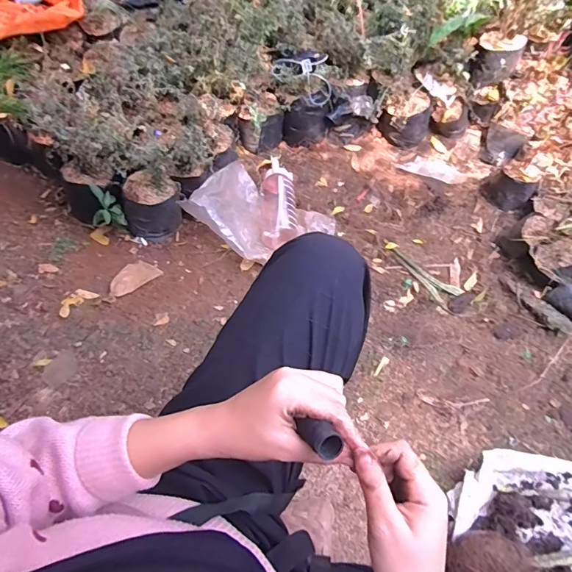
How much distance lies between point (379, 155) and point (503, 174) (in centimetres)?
41.2

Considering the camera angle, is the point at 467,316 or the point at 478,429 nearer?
the point at 478,429

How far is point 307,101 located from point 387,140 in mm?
323

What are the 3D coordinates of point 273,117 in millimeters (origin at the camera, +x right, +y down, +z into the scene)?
(-39, -548, 1374)

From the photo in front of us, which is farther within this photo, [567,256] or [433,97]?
[433,97]

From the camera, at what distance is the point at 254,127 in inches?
54.23

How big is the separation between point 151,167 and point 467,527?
110.1cm

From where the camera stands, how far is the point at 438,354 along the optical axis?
1.054 metres

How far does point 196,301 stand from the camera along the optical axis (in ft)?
3.530

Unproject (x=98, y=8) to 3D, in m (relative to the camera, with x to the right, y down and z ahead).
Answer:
(-0.681, -1.006, 1.533)

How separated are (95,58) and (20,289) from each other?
865mm

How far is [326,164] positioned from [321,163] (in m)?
0.018

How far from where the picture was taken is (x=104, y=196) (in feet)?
3.732

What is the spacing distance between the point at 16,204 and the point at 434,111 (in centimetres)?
135.0

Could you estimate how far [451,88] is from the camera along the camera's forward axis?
4.607 feet

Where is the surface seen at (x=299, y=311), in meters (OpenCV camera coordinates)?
(0.016, 0.030, 0.493)

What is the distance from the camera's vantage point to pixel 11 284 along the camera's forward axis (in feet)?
3.318

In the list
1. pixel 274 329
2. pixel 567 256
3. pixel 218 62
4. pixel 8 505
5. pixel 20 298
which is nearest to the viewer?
pixel 8 505

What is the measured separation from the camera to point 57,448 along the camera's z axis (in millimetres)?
334

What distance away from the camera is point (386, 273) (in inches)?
49.22

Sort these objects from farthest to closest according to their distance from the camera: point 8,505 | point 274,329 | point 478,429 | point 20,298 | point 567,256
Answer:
point 567,256 → point 20,298 → point 478,429 → point 274,329 → point 8,505

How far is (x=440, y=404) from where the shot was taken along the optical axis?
0.933m

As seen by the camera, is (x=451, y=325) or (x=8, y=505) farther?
(x=451, y=325)
